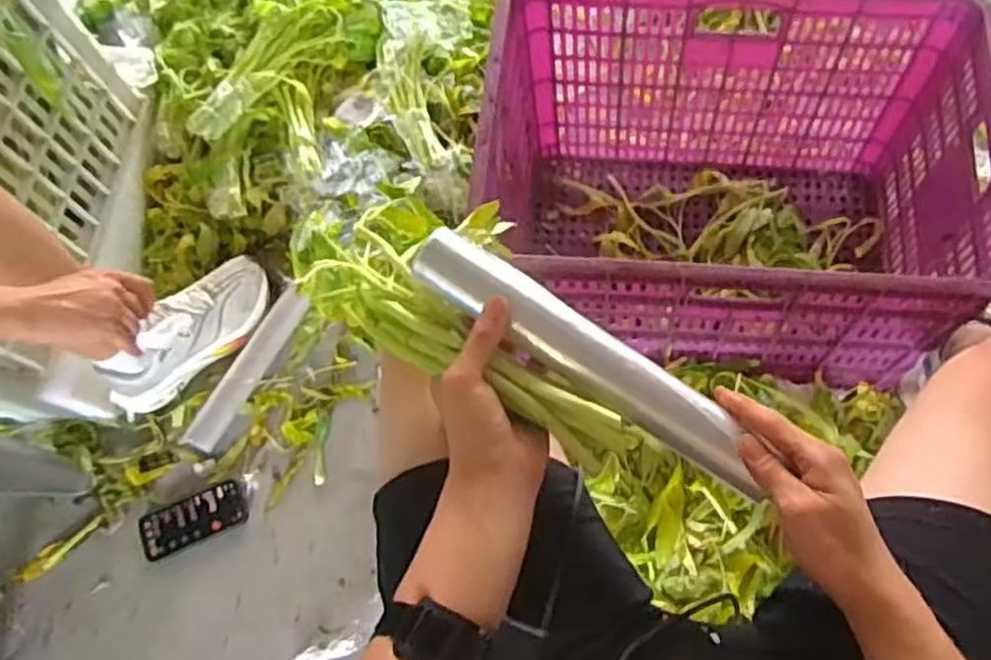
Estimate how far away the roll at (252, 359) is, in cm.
118.4
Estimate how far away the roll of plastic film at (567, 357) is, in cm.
54.2
